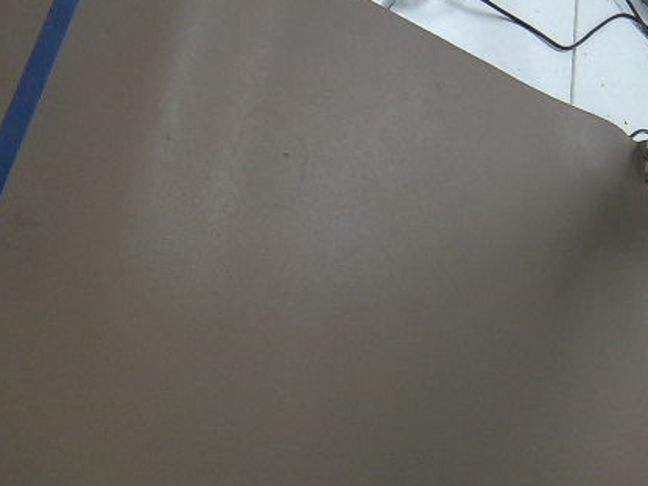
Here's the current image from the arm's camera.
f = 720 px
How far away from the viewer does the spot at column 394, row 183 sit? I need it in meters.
0.388 metres.
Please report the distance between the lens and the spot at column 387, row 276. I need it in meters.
0.370 metres.
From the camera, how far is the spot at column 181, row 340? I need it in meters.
0.310 metres.
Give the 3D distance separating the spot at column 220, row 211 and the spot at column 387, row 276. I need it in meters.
0.093 metres.
